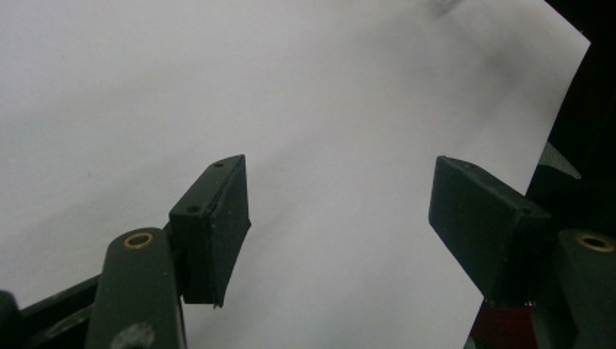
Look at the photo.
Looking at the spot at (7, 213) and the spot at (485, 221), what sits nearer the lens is the spot at (485, 221).
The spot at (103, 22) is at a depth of 0.172 meters.
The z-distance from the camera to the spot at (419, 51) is 0.275 meters.
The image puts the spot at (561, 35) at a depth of 0.412 meters.
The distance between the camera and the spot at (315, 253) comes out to 0.160 meters.
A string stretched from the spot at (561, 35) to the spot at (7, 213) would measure 0.571 meters.
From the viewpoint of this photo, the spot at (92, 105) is 0.151 meters away.
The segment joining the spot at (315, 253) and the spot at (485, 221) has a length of 0.094 meters.
